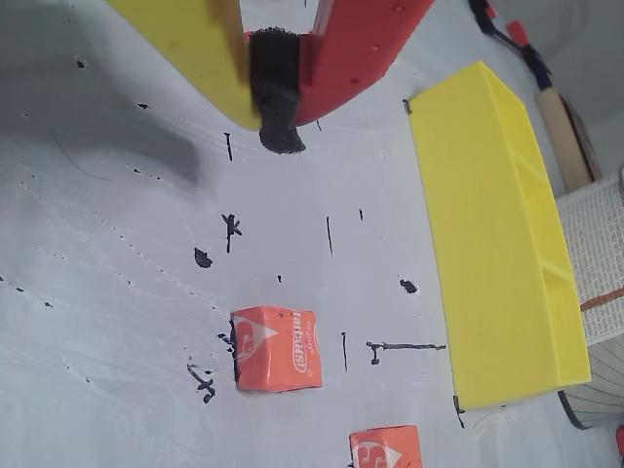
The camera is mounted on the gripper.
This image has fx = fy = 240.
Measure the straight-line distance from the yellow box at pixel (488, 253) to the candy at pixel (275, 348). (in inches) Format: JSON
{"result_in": 10}

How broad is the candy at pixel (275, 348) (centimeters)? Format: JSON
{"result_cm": 5}

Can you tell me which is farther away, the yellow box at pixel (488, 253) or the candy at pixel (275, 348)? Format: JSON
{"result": "yellow box"}

